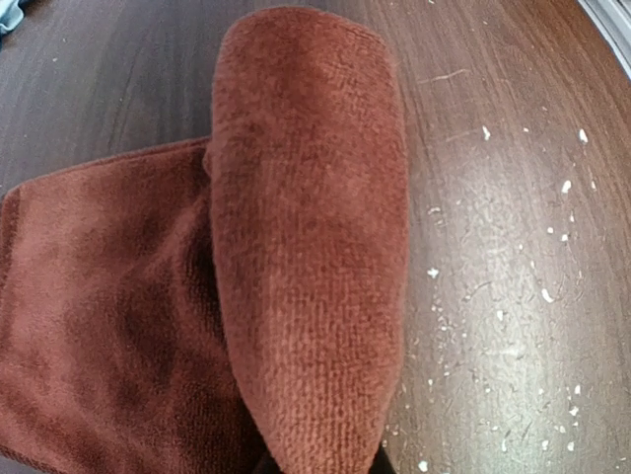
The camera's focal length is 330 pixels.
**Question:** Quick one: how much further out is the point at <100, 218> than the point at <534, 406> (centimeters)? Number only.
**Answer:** 2.7

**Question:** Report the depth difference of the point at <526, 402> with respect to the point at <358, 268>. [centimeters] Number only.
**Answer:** 3.3

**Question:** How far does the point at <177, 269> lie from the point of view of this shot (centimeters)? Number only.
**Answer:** 10.3

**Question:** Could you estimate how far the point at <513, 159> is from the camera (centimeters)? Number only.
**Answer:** 11.6

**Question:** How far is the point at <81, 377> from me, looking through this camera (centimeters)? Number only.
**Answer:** 10.1

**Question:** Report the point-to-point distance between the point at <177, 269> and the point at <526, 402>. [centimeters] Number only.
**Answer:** 13.1

